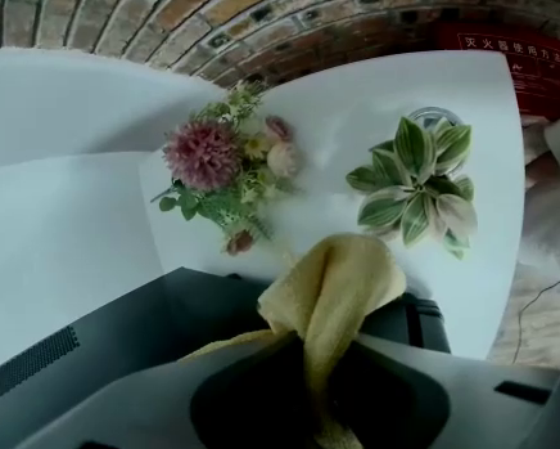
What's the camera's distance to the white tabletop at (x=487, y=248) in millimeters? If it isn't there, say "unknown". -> 125 mm.
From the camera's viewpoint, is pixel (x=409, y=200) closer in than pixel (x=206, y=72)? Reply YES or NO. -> YES.
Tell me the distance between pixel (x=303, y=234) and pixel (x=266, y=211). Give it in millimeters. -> 55 mm.
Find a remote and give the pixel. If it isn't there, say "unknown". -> unknown
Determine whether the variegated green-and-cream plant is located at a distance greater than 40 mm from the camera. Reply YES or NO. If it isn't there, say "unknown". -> YES.
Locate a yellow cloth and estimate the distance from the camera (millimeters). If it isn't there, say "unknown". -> (x=333, y=287), 88 mm
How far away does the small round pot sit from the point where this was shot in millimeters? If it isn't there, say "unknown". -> 133 mm.
